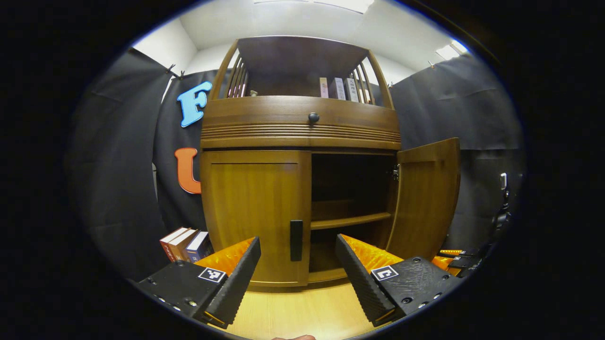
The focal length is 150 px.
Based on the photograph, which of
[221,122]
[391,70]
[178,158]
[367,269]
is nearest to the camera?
[367,269]

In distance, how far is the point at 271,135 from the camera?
31.9 centimetres

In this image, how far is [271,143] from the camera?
12.52 inches

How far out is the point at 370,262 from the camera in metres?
0.08

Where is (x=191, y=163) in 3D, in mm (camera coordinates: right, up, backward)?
(-594, 47, -659)

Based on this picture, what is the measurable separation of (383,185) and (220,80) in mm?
625

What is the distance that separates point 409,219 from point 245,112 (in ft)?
1.69

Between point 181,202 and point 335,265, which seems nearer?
point 335,265

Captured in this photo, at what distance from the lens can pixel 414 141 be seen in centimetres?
86.5

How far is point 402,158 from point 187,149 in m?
0.96

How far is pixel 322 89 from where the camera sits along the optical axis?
56.9 centimetres

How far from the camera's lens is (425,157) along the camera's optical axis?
0.27 meters

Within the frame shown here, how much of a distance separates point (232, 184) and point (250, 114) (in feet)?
0.61

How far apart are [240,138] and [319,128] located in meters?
0.18

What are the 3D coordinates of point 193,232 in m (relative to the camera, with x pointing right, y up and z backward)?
(-0.391, -0.250, -0.400)

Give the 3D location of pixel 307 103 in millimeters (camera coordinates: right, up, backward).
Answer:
(16, 185, -331)

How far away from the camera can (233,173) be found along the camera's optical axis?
31.1 centimetres

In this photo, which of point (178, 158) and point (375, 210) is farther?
point (178, 158)

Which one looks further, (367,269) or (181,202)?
(181,202)

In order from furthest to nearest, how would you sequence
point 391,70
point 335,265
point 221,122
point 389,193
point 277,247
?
1. point 391,70
2. point 335,265
3. point 389,193
4. point 277,247
5. point 221,122

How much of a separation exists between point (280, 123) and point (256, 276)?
49.5 cm

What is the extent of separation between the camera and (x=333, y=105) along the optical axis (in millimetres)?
340

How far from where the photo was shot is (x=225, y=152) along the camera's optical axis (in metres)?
0.30
